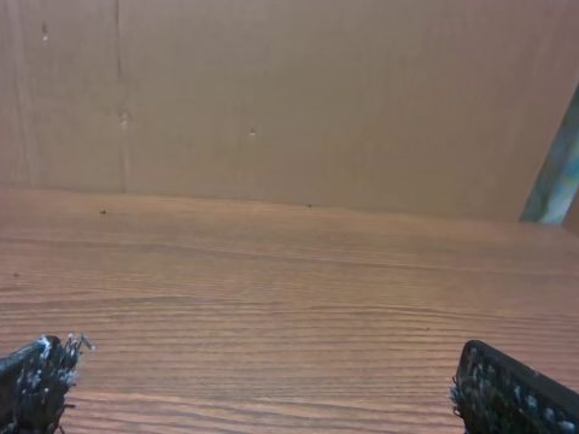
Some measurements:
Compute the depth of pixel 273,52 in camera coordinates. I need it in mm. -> 548 millimeters
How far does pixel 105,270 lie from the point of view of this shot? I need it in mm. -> 422 millimeters
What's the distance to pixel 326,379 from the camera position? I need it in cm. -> 33 centimeters
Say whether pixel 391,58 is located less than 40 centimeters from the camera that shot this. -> no
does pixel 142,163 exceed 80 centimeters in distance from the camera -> no
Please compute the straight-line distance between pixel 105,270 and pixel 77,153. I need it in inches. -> 10 inches
